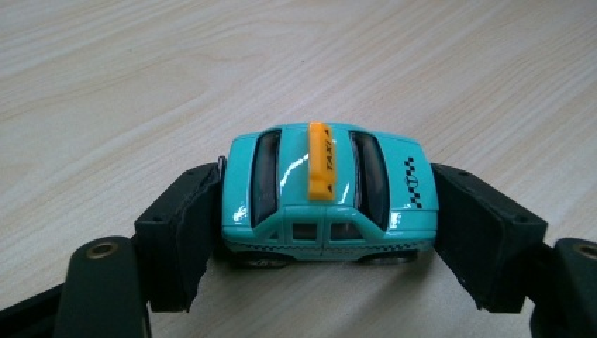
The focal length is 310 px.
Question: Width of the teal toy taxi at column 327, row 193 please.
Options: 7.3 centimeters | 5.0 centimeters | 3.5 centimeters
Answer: 3.5 centimeters

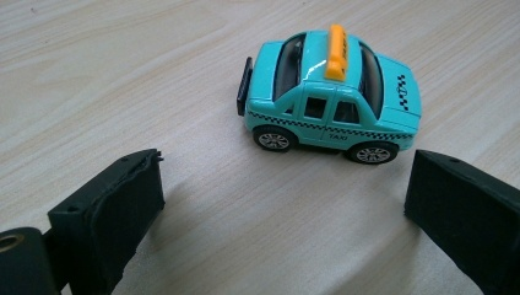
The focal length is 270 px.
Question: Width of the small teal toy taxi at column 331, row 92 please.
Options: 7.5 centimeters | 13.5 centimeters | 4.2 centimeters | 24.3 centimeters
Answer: 4.2 centimeters

